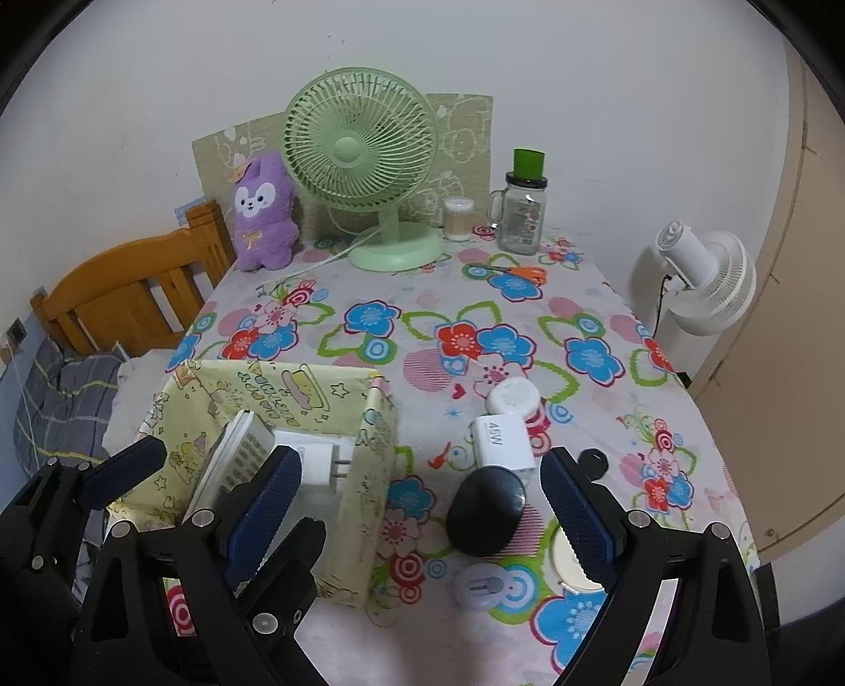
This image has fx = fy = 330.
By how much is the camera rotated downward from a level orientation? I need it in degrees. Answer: Around 43 degrees
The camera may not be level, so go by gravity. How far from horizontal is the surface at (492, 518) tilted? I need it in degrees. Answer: Around 25 degrees
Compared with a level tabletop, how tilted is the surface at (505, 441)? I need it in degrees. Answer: Around 0 degrees
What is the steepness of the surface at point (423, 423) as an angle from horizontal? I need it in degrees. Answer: Around 0 degrees
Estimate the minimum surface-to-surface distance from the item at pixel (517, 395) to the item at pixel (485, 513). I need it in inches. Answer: Around 2.7in
